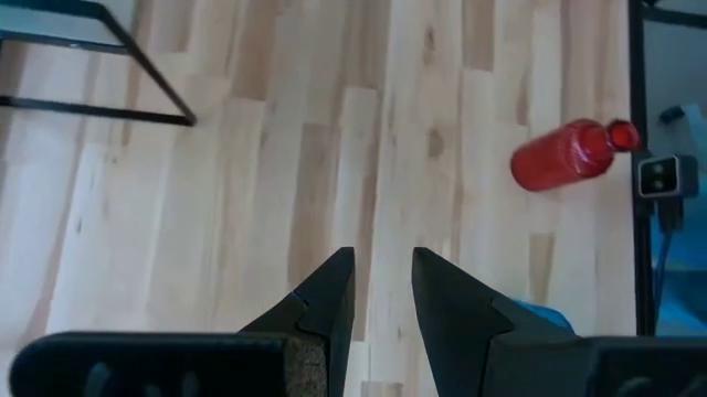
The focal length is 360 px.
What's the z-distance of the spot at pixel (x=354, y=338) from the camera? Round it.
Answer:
15 in.
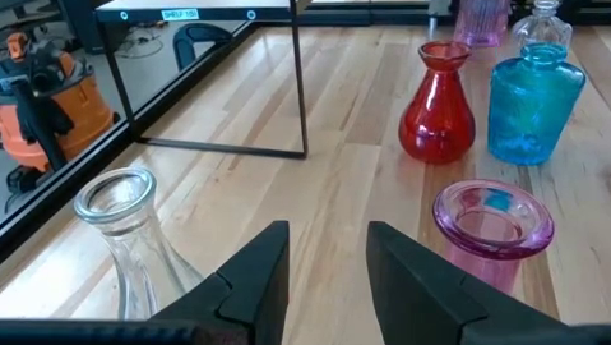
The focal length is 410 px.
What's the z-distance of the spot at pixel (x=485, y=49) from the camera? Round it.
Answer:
24 in.
